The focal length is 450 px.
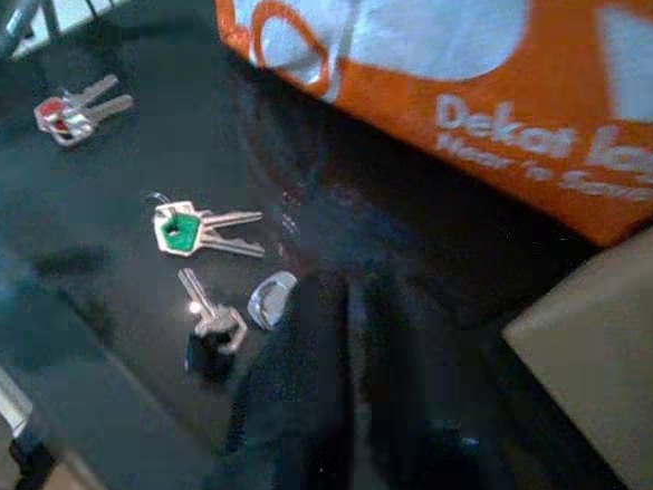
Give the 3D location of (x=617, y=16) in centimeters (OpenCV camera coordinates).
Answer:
(8.9, -7.0, 13.7)

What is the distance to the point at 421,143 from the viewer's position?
230 millimetres

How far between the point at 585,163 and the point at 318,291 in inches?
6.05

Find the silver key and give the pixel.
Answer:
[212,320]

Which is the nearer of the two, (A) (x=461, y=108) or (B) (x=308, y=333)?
(B) (x=308, y=333)

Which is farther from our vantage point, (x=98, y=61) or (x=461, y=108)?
(x=98, y=61)

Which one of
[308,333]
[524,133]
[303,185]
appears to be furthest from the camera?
[303,185]

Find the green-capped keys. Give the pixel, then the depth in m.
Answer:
(190, 227), 0.220 m

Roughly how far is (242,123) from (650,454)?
237mm

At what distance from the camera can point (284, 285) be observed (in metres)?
0.21

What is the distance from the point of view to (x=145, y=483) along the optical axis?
18.7 centimetres

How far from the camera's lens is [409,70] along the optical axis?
19.9cm

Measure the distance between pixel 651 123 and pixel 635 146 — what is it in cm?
1.1

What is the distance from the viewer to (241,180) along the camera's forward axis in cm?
23.8

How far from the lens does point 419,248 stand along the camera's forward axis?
0.754 feet

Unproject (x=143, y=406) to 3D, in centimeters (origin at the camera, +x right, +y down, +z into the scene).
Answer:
(-8.0, 7.1, 19.6)

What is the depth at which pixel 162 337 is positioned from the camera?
0.675 feet

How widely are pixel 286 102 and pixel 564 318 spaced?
0.18 m

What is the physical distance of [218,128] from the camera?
25.1cm
